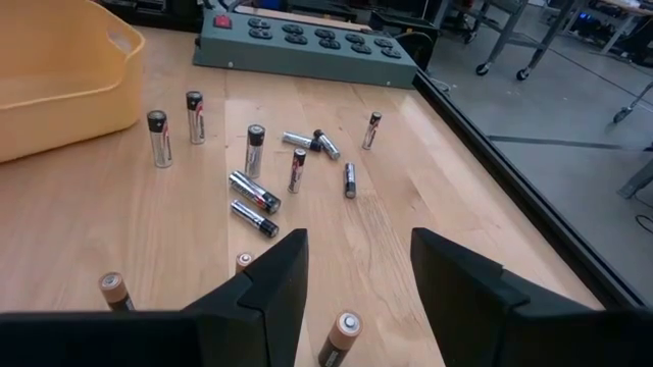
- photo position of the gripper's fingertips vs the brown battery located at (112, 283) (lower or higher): higher
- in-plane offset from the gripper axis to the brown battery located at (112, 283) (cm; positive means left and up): [11.6, -4.7]
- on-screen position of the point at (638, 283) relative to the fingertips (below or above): below
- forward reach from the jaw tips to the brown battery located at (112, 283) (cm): 3.8
